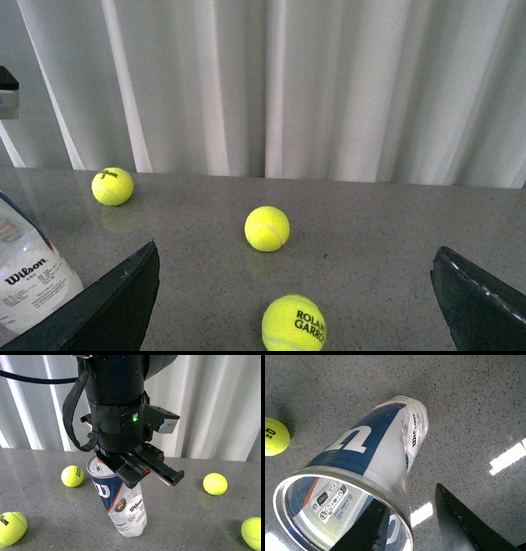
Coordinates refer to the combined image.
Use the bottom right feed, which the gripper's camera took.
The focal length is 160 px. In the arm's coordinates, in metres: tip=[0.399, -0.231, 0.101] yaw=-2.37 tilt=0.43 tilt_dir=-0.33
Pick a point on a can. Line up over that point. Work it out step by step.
Can: at (375, 440)
Going straight down, the gripper lands at: (409, 489)
Error right in the image ~ -0.021 m
Error up in the image ~ 0.030 m
Image right, in the arm's axes = (cos(yaw), sin(yaw)) = (cos(-2.37), sin(-2.37)) = (-0.717, -0.697)
Image up, in the arm's axes = (-sin(yaw), cos(yaw)) = (0.697, -0.717)
Move = error right * image right + error up * image up = -0.021 * (-0.717, -0.697) + 0.030 * (0.697, -0.717) = (0.036, -0.007) m
Goal = tip + move = (0.399, -0.231) + (0.036, -0.007) = (0.435, -0.238) m
Length of the move = sqrt(0.036**2 + (-0.007)**2) = 0.037 m
Already lined up (within 0.02 m)? 0.037 >= 0.02, so no
